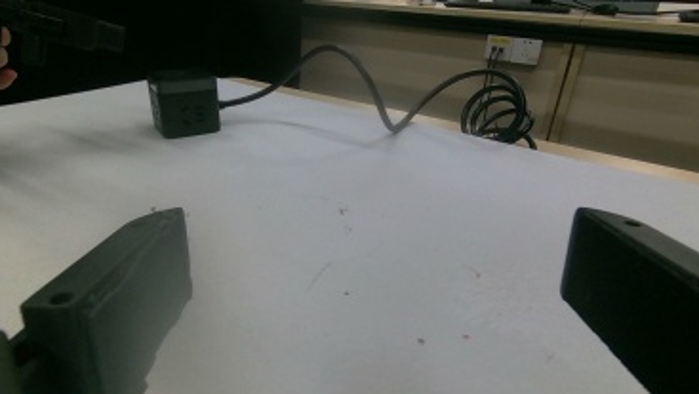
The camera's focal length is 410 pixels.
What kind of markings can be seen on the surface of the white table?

Small dark specks and faint scratches

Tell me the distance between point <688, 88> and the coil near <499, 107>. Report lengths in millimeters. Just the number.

1064

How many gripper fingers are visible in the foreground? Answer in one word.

Two

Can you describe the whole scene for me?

A robot gripper with dark fingers is open over a mostly empty white tabletop. Toward the back sits a dark box-shaped object with a cable that arches across the table and ends up in loops. Behind it are a beige panel with a wall socket and another desk, and part of someone's hand shows at the left edge.

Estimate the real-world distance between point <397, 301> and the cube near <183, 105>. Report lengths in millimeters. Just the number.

301

